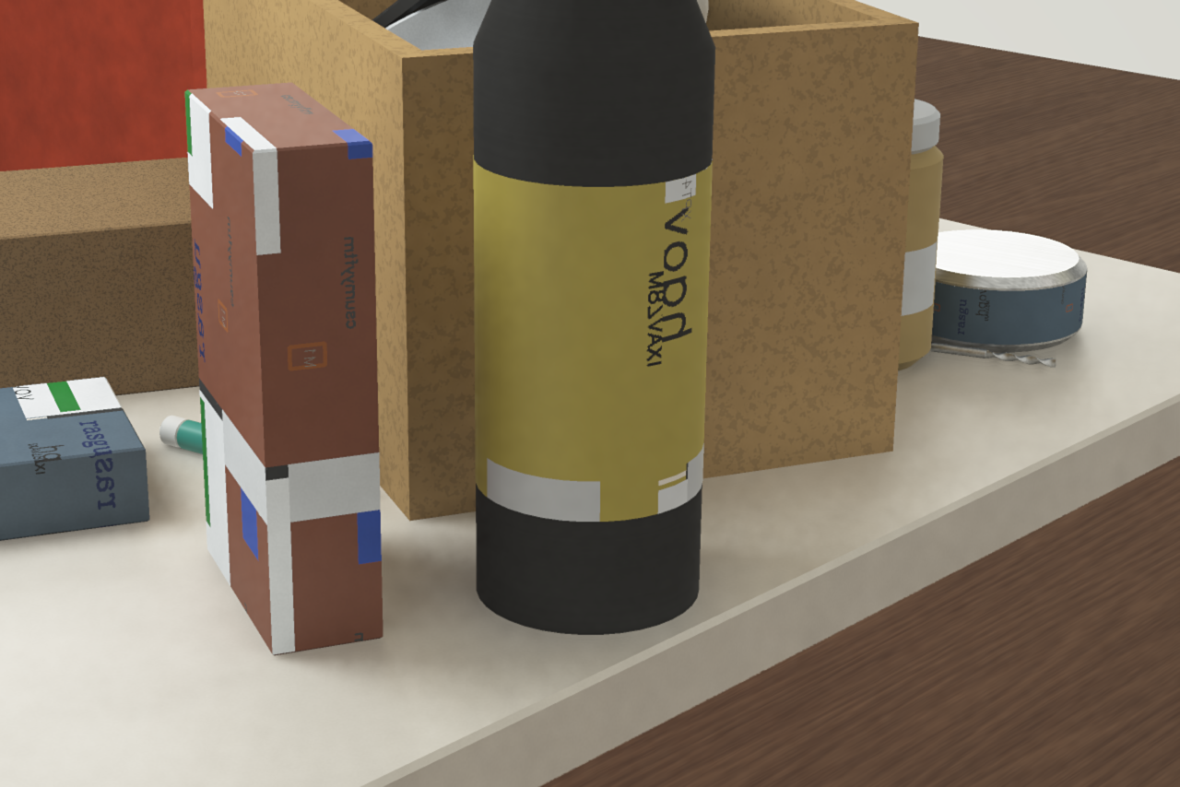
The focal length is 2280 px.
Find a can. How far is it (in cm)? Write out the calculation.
Location: (1006, 291)
Opposite edges: (934, 287), (1084, 297)
Span in the image = √((1084 - 934)² + (297 - 287)²) = 150 px
Real span ≈ 6.9 cm
Distance = focal length × real span / span in the image = 2280 × 6.9 / 150 = 104.9 cm
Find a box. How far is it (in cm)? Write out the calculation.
Location: (288, 360)
Opposite edges: (276, 84), (304, 650)
Span in the image = √((304 - 276)² + (650 - 84)²) = 567 px
Real span ≈ 18.4 cm
Distance = focal length × real span / span in the image = 2280 × 18.4 / 567 = 74.0 cm
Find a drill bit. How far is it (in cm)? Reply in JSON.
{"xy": [989, 354], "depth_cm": 100.6}
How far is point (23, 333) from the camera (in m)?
0.926
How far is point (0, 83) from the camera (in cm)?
233.6
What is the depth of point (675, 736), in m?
2.464
